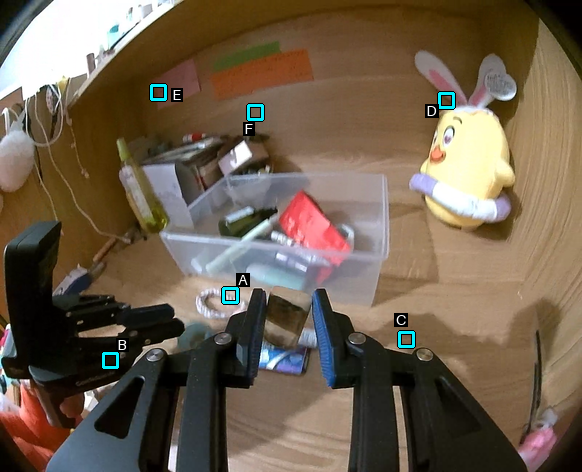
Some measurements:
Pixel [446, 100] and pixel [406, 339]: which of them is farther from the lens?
Pixel [446, 100].
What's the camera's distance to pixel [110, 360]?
0.098 m.
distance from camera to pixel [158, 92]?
Somewhere near 0.392 m.
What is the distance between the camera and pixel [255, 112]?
I'd say 0.382 m.
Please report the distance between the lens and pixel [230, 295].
Pixel [230, 295] sits about 0.257 m away.
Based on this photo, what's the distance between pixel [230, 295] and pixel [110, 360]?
The distance is about 0.167 m.
